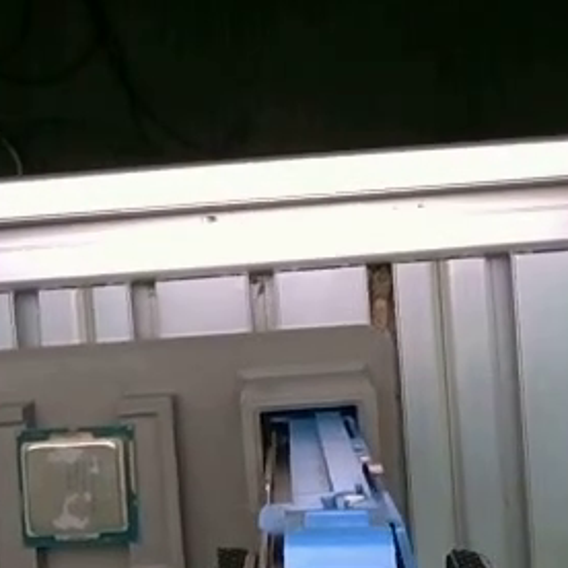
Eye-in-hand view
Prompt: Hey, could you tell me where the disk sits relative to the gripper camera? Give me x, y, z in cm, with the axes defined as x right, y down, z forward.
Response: (0.7, 4.3, 16.1)

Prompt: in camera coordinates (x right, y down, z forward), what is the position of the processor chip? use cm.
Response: (-7.1, 6.8, 25.3)

